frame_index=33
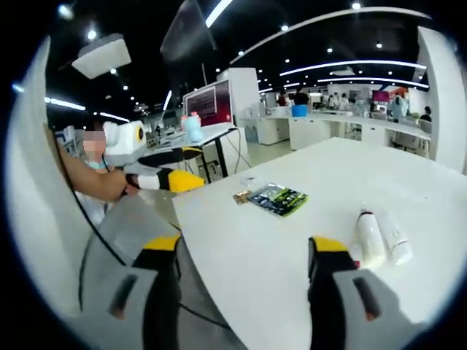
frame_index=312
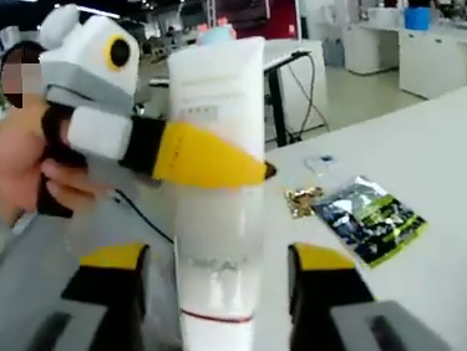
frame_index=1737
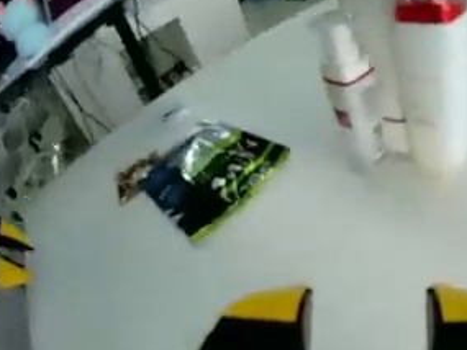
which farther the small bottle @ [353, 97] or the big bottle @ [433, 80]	small bottle
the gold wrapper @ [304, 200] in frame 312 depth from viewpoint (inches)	15.8
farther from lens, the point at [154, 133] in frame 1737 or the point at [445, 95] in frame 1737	point at [154, 133] in frame 1737
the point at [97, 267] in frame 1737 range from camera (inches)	12.2
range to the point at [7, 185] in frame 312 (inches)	5.4
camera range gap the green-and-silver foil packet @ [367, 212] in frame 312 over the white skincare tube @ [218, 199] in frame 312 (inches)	8.8
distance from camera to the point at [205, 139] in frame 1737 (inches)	14.8
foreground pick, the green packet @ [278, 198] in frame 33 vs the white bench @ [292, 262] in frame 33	white bench
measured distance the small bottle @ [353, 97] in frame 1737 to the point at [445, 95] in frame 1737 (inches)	2.3
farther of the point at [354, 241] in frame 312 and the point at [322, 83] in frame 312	point at [322, 83] in frame 312
